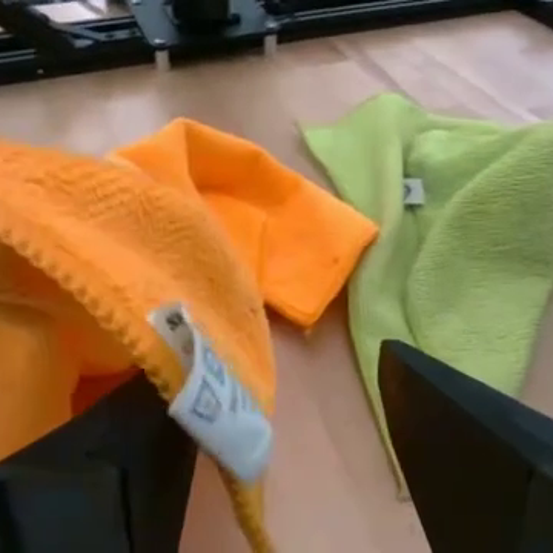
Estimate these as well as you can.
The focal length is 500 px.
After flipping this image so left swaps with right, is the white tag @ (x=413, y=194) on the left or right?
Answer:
left
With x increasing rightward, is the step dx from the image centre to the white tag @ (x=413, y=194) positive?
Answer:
yes
